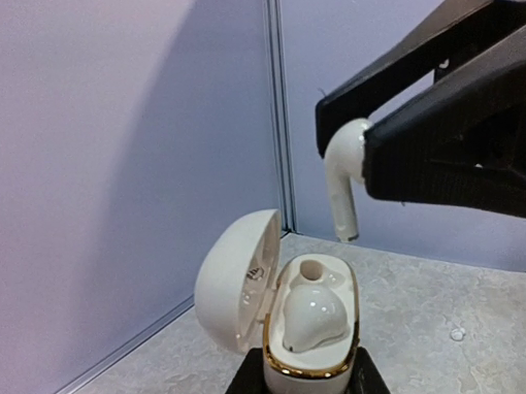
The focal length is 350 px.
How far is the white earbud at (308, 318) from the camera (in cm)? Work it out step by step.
True size ≈ 1.4 cm
Endpoints: (285, 318), (347, 318)
Size in pixels = 347 - 285 = 62 px
Distance = focal length · true size / size in pixels = 350 · 1.4 / 62 = 7.9 cm
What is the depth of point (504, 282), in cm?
62.5
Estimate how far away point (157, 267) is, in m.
0.609
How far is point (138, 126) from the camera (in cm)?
54.6
